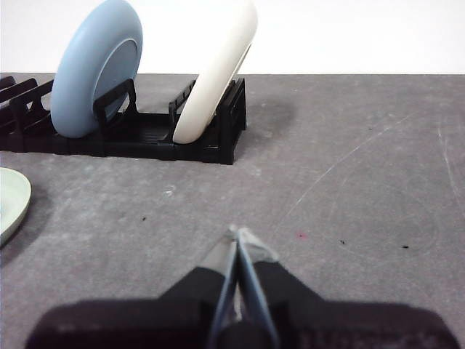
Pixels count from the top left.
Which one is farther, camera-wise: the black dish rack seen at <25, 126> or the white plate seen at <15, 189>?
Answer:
The black dish rack
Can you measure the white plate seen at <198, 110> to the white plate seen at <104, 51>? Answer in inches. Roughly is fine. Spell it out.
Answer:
Six inches
